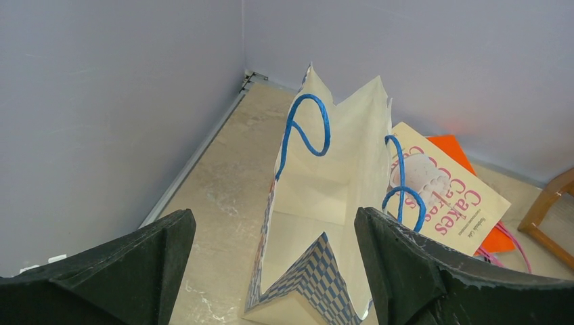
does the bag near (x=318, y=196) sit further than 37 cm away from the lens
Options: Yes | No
Yes

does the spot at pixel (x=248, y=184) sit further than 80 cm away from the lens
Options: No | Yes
No

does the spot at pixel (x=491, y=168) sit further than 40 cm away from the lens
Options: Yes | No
Yes

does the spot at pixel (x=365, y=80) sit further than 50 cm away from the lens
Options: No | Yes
Yes

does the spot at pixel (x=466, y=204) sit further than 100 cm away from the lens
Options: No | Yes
No

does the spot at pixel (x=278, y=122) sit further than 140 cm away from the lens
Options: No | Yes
No

